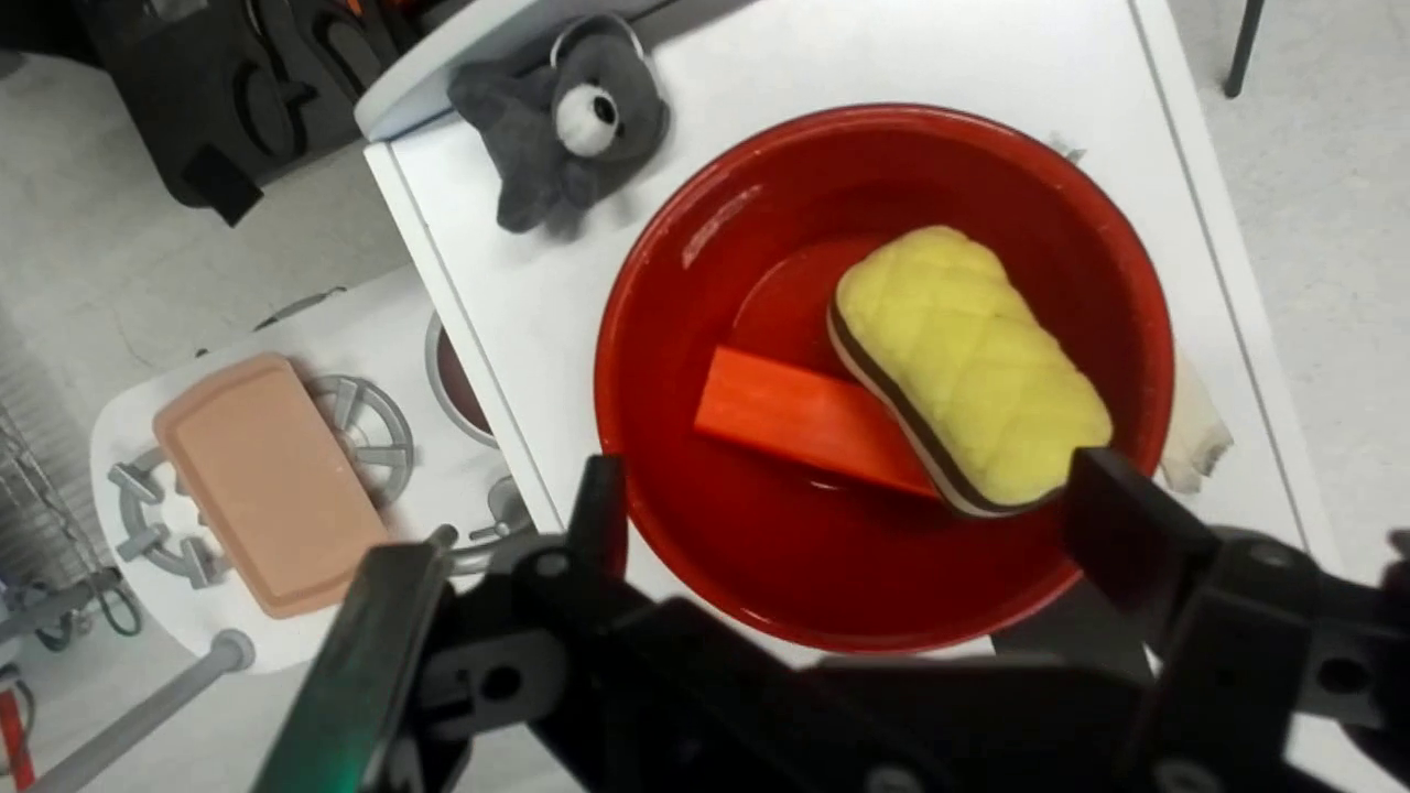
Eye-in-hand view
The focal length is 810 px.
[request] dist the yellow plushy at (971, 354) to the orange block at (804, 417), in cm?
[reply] Roughly 6 centimetres
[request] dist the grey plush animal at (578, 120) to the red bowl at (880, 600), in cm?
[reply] Roughly 17 centimetres
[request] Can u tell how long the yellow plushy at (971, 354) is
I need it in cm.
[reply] Roughly 8 centimetres
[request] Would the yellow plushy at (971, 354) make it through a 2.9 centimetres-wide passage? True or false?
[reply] False
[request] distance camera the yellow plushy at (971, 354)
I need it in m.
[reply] Roughly 0.22 metres
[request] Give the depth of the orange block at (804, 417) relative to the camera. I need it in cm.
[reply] Roughly 26 centimetres
